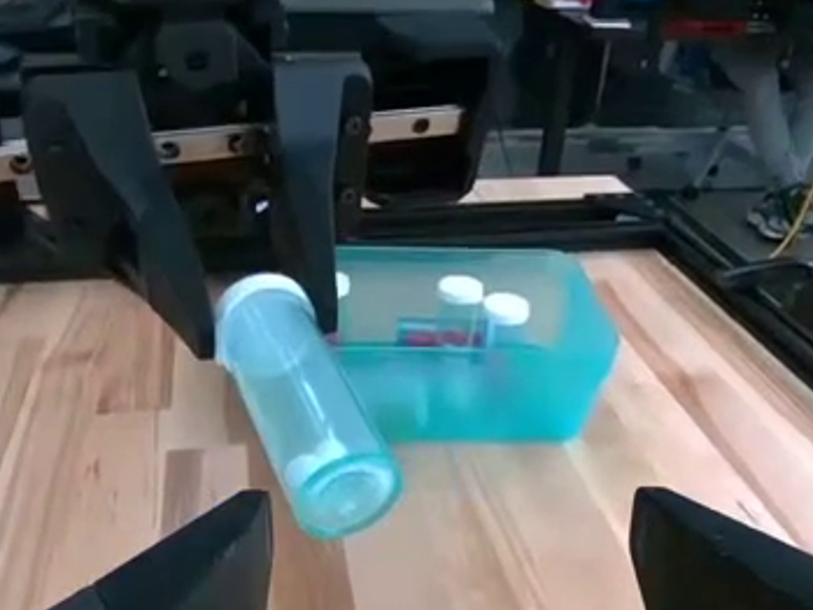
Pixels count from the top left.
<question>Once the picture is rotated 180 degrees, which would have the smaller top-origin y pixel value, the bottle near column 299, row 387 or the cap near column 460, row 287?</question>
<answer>The bottle</answer>
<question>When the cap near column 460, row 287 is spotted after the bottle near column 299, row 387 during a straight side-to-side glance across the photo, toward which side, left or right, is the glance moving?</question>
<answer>Right</answer>
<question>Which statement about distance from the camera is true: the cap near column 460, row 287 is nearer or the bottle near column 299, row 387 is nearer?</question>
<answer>The bottle is nearer</answer>
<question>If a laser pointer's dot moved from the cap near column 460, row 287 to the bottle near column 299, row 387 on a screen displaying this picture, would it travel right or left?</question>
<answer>Left</answer>
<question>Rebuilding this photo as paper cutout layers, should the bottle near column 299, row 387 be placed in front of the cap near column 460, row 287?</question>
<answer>Yes</answer>
